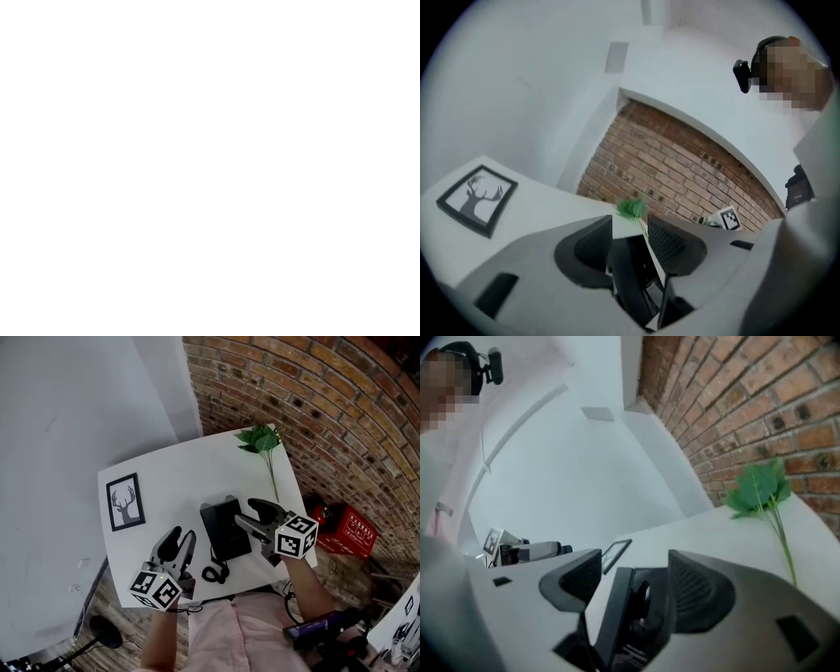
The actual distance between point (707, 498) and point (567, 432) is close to 1165mm.
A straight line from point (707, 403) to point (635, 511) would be 734mm long.
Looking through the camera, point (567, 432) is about 738mm away.
